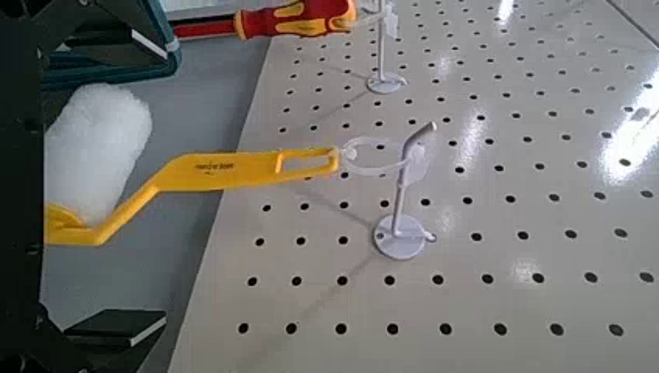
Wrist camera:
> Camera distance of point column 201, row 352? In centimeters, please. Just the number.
19.2
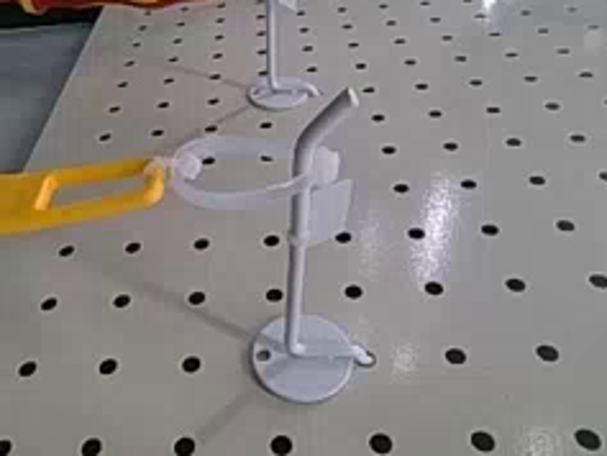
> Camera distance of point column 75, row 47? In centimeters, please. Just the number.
43.2
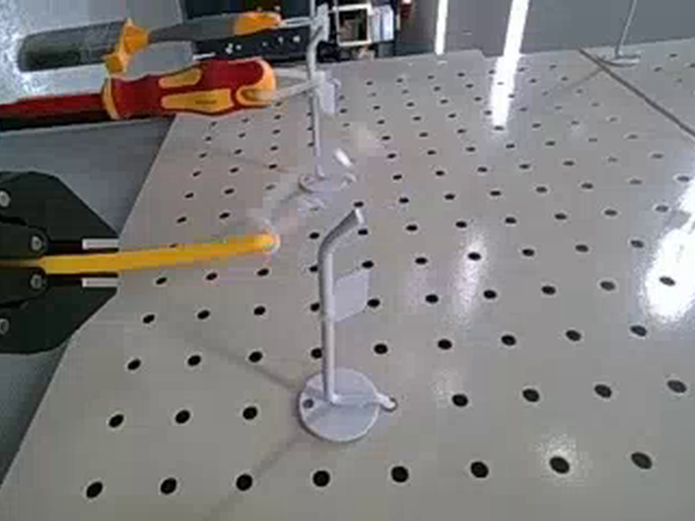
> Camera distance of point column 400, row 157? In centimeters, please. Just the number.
34.4
